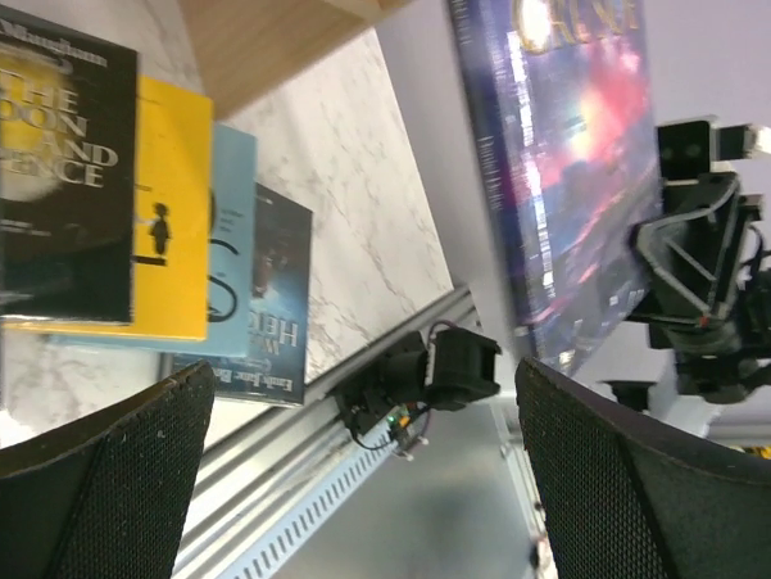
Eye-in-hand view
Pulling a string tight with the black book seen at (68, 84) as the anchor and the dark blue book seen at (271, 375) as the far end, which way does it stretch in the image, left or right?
Right

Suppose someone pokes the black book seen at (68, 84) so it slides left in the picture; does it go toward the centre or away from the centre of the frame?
Away from the centre

